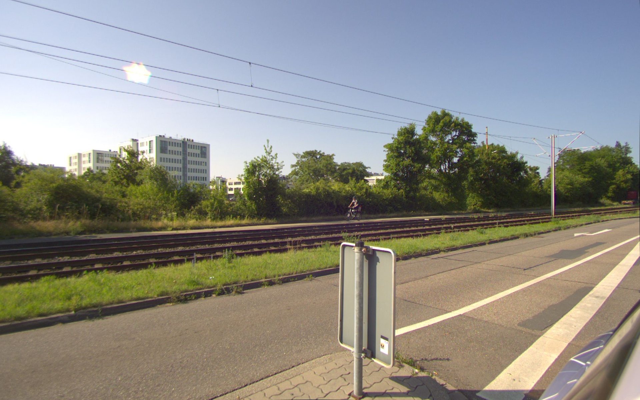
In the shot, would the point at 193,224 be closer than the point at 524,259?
No

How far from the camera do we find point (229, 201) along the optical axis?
23.9 metres

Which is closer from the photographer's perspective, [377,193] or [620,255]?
[620,255]

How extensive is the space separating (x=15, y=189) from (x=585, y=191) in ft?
279

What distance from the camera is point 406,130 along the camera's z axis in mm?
33726

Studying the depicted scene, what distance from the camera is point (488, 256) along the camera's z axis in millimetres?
9140

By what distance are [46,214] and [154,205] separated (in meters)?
5.70

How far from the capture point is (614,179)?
7748 centimetres

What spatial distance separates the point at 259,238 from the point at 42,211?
1263 centimetres

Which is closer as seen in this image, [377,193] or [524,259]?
[524,259]

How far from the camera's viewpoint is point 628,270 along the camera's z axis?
6863 mm

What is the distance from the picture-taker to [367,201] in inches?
1210

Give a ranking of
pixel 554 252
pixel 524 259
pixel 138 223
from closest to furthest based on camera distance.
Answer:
pixel 524 259, pixel 554 252, pixel 138 223

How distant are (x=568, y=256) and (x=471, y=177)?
37.3 meters

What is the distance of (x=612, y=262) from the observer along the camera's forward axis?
7835mm

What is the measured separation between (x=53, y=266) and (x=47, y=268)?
14cm

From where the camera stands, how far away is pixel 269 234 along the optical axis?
16162 millimetres

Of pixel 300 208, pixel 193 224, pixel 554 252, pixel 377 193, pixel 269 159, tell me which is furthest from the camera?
pixel 377 193

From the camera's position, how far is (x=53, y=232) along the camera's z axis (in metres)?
16.7

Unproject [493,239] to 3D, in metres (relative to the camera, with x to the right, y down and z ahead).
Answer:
(6.64, 1.55, 12.37)

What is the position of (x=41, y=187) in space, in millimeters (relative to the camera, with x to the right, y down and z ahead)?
(-15320, -491, 18474)

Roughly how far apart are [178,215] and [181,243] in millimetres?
9047

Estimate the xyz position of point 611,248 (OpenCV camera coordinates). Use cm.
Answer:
(914, 154, 1021)
